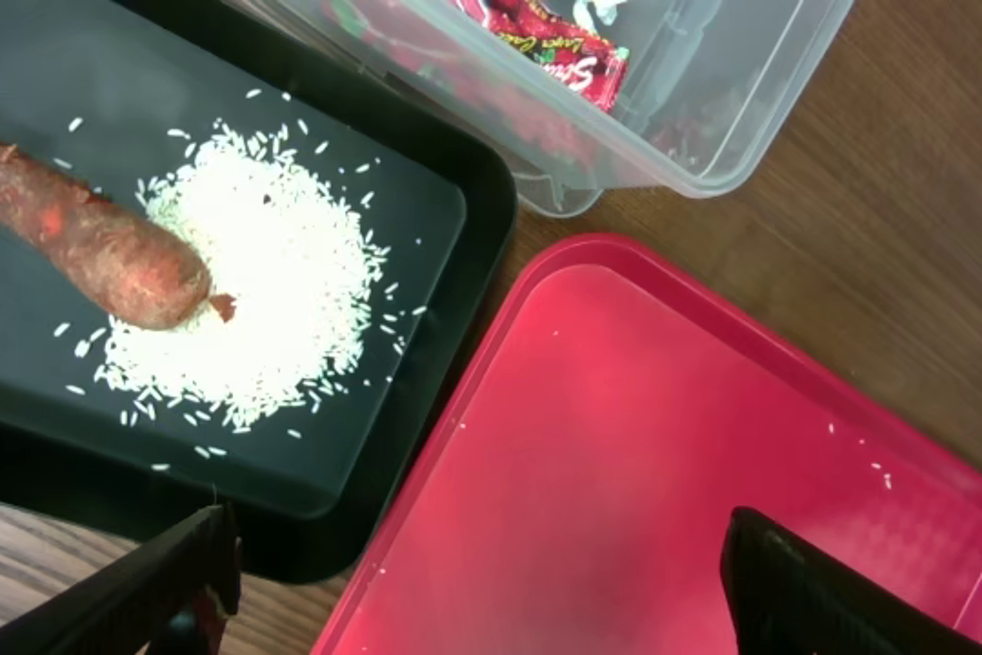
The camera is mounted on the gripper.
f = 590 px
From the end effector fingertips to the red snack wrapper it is 8.9 inches.
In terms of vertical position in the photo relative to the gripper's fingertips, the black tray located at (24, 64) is further up.
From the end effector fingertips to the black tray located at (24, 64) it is 9.6 inches.
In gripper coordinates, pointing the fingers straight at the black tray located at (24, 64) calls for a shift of 6.6 inches to the left and 2.6 inches up.
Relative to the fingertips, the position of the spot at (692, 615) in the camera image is lower.
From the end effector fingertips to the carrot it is 6.7 inches.
